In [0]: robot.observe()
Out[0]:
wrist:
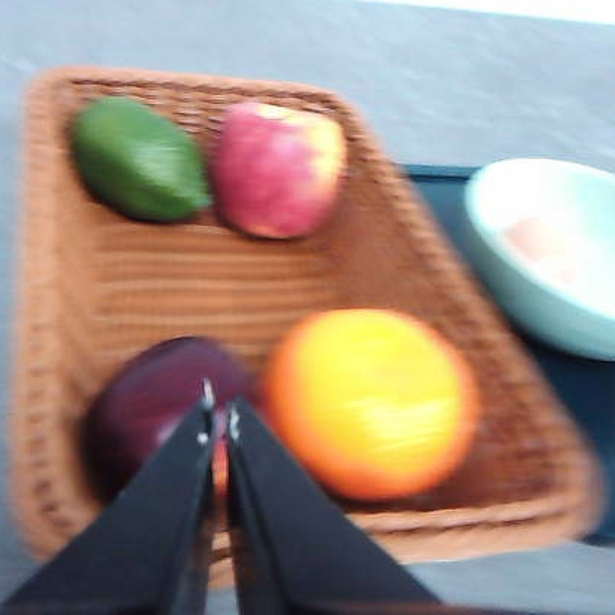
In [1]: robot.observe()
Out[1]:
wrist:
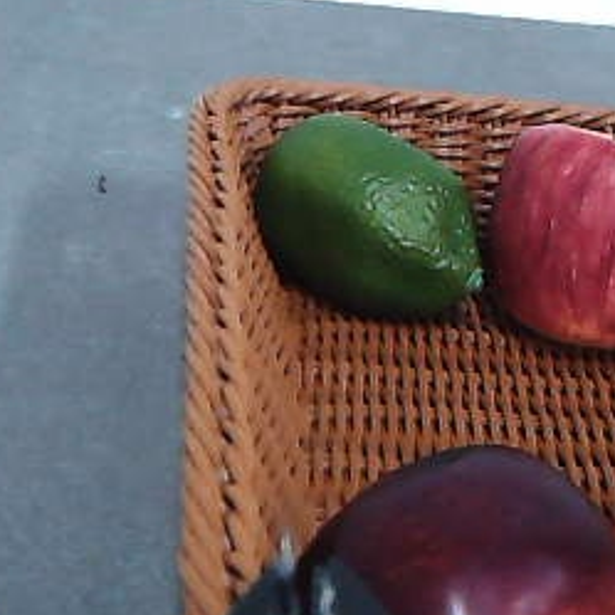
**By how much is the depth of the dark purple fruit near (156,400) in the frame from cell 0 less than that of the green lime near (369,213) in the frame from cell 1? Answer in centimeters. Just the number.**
12.4

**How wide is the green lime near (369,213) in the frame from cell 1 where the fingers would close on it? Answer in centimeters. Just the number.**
5.8

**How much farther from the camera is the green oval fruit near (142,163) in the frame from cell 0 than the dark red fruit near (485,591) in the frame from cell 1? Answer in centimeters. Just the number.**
15.1

